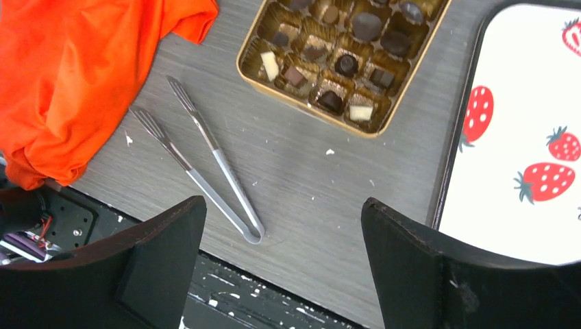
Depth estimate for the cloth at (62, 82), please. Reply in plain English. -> Its depth is about 14.1 inches.
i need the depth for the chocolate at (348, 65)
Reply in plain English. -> About 13.6 inches.
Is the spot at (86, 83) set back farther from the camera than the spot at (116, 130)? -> Nope.
